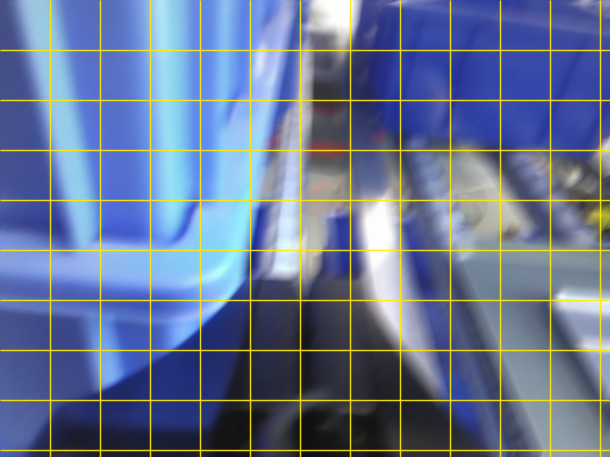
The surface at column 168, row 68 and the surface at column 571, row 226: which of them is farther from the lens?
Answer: surface at column 571, row 226
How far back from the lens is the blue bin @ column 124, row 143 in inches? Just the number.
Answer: 5.8
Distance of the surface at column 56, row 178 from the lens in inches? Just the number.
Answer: 5.5
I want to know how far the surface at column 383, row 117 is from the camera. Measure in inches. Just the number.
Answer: 25.4
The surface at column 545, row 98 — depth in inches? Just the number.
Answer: 24.0
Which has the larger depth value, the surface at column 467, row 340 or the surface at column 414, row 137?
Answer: surface at column 414, row 137
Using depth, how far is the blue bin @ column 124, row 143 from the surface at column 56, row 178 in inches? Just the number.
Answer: 0.9
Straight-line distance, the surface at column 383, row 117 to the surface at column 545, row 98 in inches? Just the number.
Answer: 8.0
